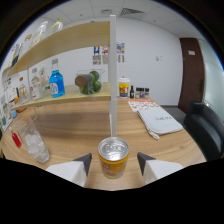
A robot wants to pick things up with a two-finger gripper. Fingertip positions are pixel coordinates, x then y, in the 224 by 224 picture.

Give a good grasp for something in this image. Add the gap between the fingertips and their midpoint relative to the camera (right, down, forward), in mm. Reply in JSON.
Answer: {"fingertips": [[94, 156], [133, 156]], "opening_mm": 74, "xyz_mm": [3, 84, 150]}

